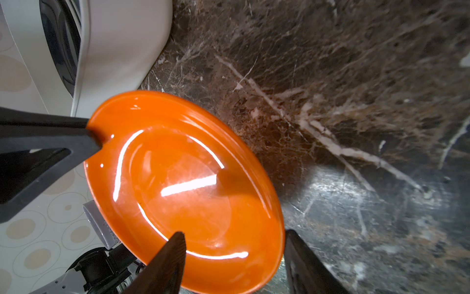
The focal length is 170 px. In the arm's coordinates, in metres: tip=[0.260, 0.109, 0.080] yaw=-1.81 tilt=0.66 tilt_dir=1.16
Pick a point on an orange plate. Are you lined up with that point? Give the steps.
Orange plate: pixel (175, 175)
Where the gripper would land if lowered straight down: (248, 221)
Gap right in the picture ≈ -0.056 m
Gap up in the picture ≈ 0.018 m
Picture right, in the arm's axes = (cos(yaw), sin(yaw)) = (cos(-1.81), sin(-1.81)) = (-0.237, -0.972)
Picture up, in the arm's axes = (-sin(yaw), cos(yaw)) = (0.972, -0.237)
Move = gap right × picture right + gap up × picture up = -0.056 × (-0.237, -0.972) + 0.018 × (0.972, -0.237) = (0.031, 0.050) m
New position = tip + move = (0.260, 0.109) + (0.031, 0.050) = (0.291, 0.159) m
Length of the move = √(0.031² + 0.050²) = 0.059 m
Lined up (within 0.02 m)? 0.059 ≥ 0.02, so no
